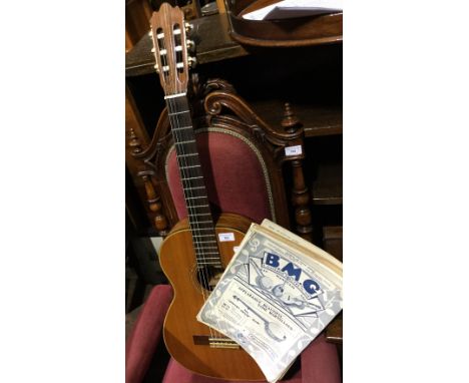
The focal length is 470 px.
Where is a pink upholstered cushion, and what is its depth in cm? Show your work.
Position in the image: (225, 176)
Edges: (173, 150), (268, 201)
Span in pixels = sqrt((268 - 173)^2 + (201 - 150)^2) = 108 px
Physical span: about 28.5 cm
Depth = focal length * physical span / span in pixels = 470 * 28.5 / 108 = 124.0 cm
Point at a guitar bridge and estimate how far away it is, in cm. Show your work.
Position in the image: (214, 342)
Edges: (192, 338), (239, 345)
Span in pixels = sqrt((239 - 192)^2 + (345 - 338)^2) = 48 px
Physical span: about 13.4 cm
Depth = focal length * physical span / span in pixels = 470 * 13.4 / 48 = 131.2 cm
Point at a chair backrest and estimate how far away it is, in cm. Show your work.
Position in the image: (223, 160)
Edges: (141, 170), (302, 154)
Span in pixels = sqrt((302 - 141)^2 + (170 - 154)^2) = 162 px
Physical span: about 42.4 cm
Depth = focal length * physical span / span in pixels = 470 * 42.4 / 162 = 123.0 cm
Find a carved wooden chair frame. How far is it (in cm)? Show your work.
Position in the image: (242, 126)
Edges: (129, 144), (302, 162)
Span in pixels = sqrt((302 - 129)^2 + (162 - 144)^2) = 174 px
Physical span: about 44.1 cm
Depth = focal length * physical span / span in pixels = 470 * 44.1 / 174 = 119.1 cm
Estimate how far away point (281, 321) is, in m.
1.22
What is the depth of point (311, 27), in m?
0.91
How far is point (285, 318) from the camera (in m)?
1.22
